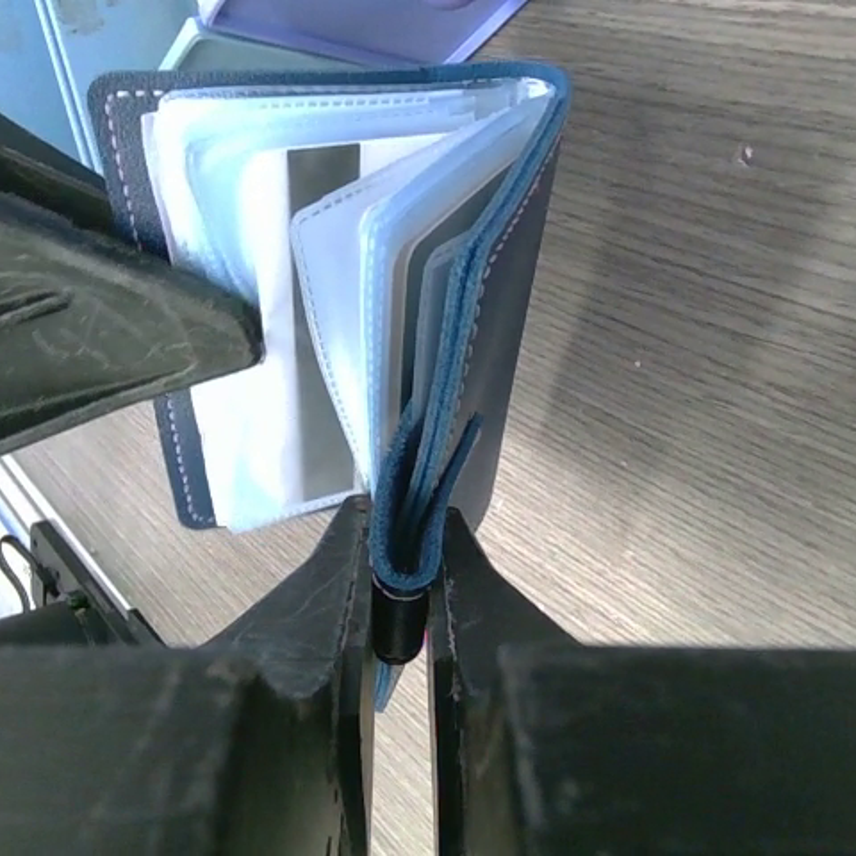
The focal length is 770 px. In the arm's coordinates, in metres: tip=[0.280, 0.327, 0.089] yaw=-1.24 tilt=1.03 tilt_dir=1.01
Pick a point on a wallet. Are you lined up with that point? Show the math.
Wallet: pixel (341, 188)
Going straight down, the gripper lands at: (616, 466)
Offset right in the image: about 0.006 m, ignoring height (the point only appears left of the landing spot because of the viewpoint)
Offset up in the image: about 0.059 m
Image right, in the arm's axes = (cos(yaw), sin(yaw)) = (cos(-1.24), sin(-1.24)) = (0.325, -0.946)
Image up, in the arm's axes = (-sin(yaw), cos(yaw)) = (0.946, 0.325)
Move = offset right * image right + offset up * image up = 0.006 * (0.325, -0.946) + 0.059 * (0.946, 0.325) = (0.058, 0.013) m
New position = tip + move = (0.280, 0.327) + (0.058, 0.013) = (0.338, 0.340) m
Length of the move = sqrt(0.058^2 + 0.013^2) = 0.059 m
Lined up (within 0.02 m)? 0.059 >= 0.02, so no
